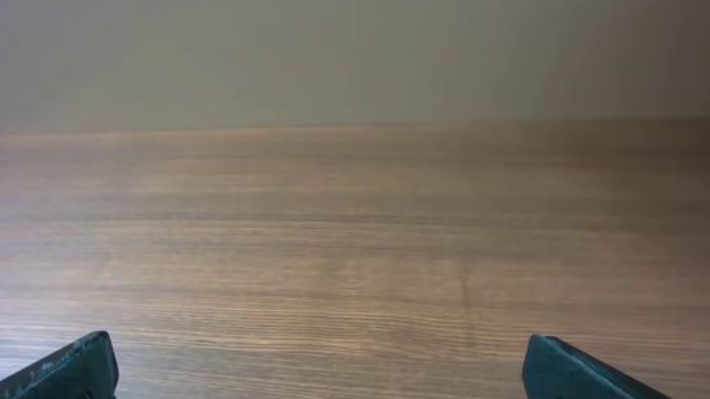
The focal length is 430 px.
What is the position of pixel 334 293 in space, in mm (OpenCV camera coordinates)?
(-17, 72, 327)

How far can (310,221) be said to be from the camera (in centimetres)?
40.9

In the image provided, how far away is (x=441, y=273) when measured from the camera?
34.2cm

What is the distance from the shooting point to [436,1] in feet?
1.670

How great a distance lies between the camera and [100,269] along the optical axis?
1.170 ft

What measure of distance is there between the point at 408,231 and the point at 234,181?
0.210 m

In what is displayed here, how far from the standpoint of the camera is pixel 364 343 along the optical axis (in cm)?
28.7

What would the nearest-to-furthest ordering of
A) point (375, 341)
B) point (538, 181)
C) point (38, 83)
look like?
point (375, 341), point (538, 181), point (38, 83)

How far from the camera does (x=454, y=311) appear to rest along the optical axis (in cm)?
30.9

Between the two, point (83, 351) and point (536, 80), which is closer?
point (83, 351)

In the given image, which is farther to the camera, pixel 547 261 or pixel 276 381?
pixel 547 261

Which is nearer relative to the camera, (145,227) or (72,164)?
(145,227)

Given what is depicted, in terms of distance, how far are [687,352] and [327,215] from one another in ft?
0.928

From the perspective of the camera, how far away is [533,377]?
95 mm

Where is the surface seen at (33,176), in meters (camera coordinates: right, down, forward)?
(-0.406, -0.029, 0.509)

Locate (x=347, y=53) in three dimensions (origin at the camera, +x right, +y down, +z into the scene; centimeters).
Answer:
(-1.1, -18.8, 54.6)

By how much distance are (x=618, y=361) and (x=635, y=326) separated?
3.7 centimetres

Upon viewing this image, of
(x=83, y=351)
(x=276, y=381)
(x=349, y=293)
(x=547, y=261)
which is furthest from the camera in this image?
(x=547, y=261)

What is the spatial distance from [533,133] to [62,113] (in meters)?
0.665

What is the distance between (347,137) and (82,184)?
332 mm

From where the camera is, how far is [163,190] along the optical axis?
0.465m

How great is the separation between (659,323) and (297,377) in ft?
0.800

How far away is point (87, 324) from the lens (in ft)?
1.002
